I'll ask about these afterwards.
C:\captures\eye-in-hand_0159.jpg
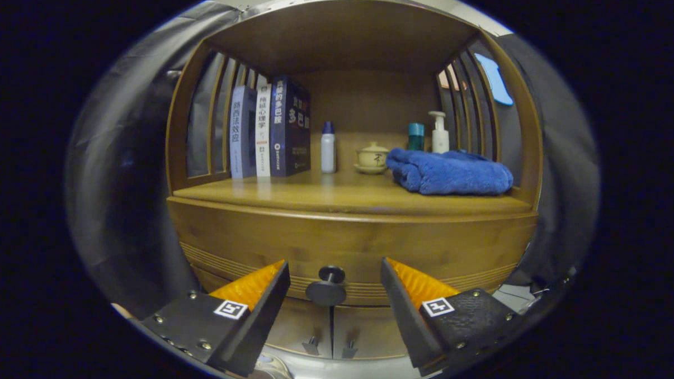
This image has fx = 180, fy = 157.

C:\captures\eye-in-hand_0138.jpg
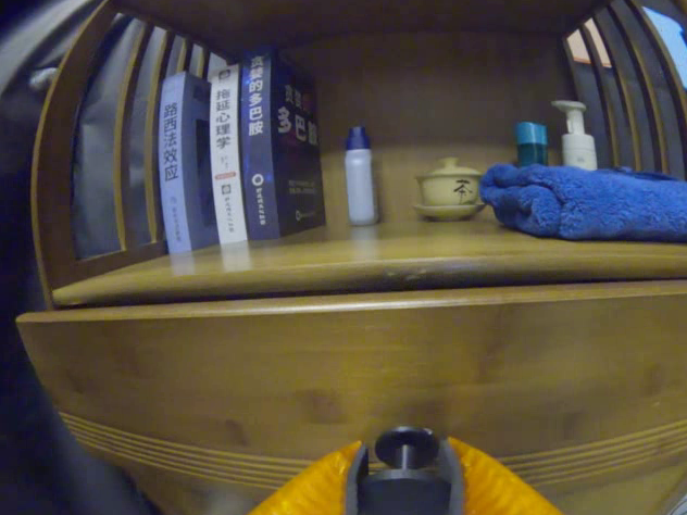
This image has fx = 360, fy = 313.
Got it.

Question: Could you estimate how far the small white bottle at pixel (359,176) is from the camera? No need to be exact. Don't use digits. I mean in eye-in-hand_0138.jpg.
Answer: forty centimetres

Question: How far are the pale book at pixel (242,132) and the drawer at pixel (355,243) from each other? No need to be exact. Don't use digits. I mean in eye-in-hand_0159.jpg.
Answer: thirty-five centimetres

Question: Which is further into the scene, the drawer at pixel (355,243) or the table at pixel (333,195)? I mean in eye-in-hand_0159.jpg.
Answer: the table

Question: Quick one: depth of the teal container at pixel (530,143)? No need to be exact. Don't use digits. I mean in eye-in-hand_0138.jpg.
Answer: thirty-six centimetres

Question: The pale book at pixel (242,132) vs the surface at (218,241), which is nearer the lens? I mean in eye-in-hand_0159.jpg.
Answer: the surface at (218,241)

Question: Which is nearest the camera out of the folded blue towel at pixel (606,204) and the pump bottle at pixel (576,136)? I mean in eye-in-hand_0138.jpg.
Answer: the folded blue towel

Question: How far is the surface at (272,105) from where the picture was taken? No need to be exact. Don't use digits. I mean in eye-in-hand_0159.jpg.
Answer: thirty-four centimetres

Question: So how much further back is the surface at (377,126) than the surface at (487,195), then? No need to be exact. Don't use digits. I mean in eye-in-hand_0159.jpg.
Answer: twenty-eight centimetres

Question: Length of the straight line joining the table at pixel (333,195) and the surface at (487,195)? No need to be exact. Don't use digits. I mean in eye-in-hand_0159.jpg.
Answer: twenty-one centimetres

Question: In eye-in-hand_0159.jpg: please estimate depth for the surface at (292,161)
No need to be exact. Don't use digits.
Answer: thirty-nine centimetres

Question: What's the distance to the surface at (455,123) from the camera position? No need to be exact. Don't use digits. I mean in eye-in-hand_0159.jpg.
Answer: thirty-five centimetres

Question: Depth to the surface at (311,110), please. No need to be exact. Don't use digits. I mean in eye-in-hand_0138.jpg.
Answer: forty-seven centimetres

